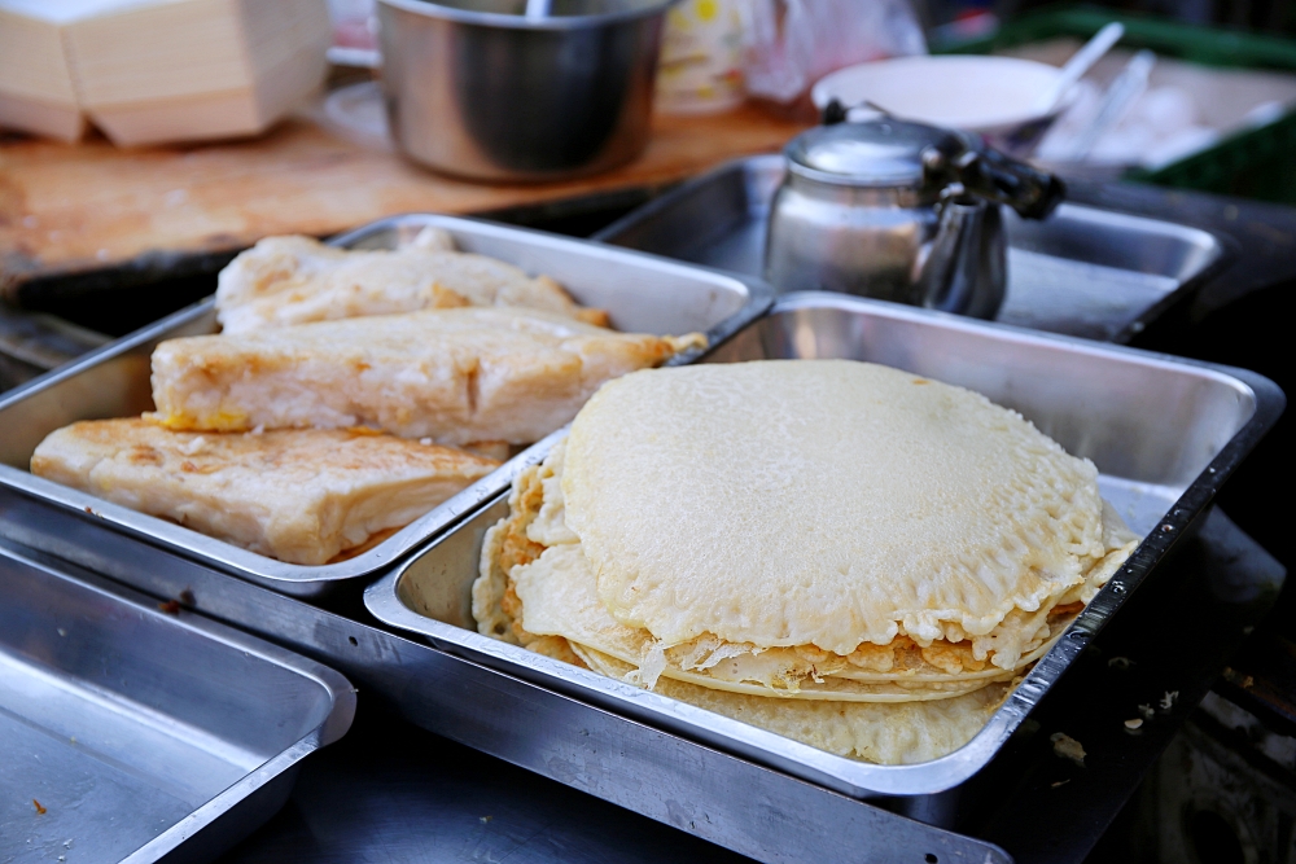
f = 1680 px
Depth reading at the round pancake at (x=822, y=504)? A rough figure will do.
606 millimeters

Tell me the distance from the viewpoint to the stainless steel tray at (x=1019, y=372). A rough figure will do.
758 millimeters

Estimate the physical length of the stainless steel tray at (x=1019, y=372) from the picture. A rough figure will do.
373 millimeters

